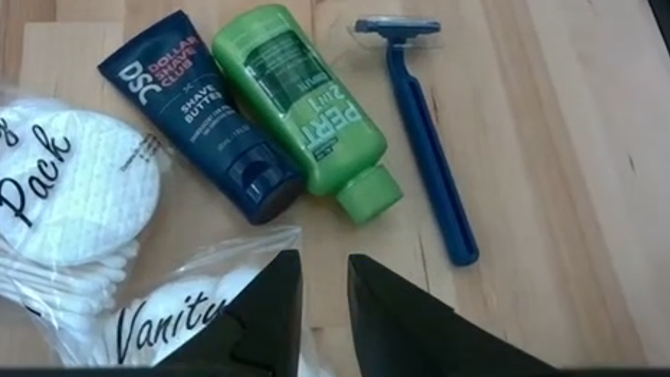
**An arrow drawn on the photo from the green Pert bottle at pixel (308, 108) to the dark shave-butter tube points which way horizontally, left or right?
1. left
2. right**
1. left

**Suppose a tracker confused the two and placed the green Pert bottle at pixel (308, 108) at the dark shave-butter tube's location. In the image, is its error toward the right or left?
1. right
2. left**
2. left

